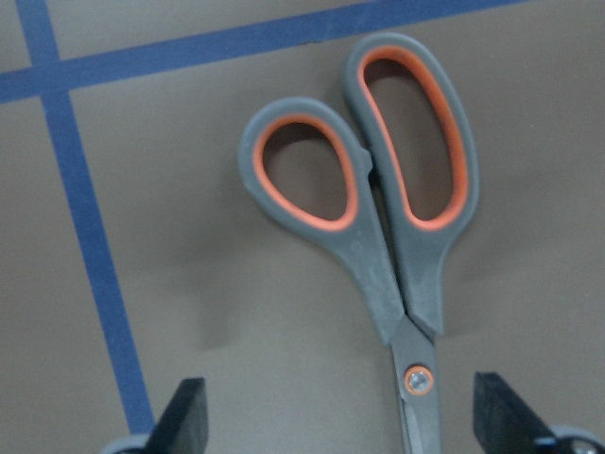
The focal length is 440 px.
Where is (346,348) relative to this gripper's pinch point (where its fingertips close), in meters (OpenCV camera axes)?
(0.004, -0.012, 0.006)

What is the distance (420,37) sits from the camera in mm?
156

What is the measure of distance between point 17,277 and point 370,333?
0.431 ft

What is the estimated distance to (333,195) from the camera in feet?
0.524

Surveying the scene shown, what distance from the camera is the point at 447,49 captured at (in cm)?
15.7

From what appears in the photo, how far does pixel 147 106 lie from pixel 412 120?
0.094m

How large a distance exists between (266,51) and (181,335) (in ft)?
0.352

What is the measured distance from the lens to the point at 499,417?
0.127 m

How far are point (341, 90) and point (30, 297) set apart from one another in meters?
0.136

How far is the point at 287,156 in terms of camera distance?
15.8 cm

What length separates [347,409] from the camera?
0.555 feet

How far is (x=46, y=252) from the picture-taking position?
0.159 metres

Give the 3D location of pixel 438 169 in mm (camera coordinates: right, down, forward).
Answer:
(49, -21, 160)

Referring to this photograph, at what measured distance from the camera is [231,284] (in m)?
0.163

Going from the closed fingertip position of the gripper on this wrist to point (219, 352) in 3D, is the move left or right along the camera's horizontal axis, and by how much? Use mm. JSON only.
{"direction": "left", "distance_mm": 44}

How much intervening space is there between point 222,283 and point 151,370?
43 mm

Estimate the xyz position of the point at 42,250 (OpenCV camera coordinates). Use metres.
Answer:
(-0.095, 0.008, 0.159)

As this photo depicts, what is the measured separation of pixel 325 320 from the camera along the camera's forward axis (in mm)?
165

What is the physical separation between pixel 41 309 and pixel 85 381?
0.031 m

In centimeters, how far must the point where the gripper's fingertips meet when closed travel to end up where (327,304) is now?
3.0

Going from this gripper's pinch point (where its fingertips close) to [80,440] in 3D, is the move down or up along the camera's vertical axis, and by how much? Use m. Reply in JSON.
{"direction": "down", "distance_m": 0.023}

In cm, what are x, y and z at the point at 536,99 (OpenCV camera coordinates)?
(8.5, -4.7, 15.9)
